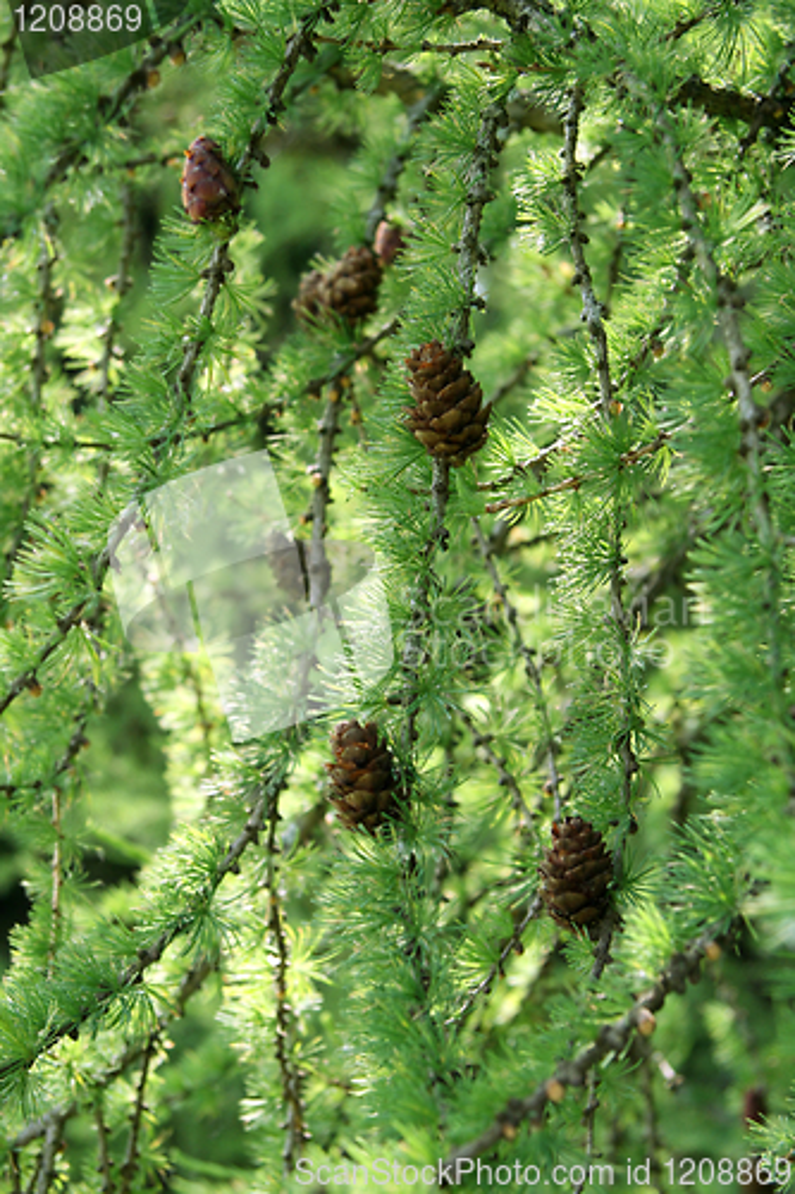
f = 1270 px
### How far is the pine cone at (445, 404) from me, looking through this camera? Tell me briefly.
Around 0.311 metres.

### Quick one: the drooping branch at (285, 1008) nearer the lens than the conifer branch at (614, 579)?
no

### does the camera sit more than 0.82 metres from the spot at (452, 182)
no

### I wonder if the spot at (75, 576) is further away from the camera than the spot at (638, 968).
yes

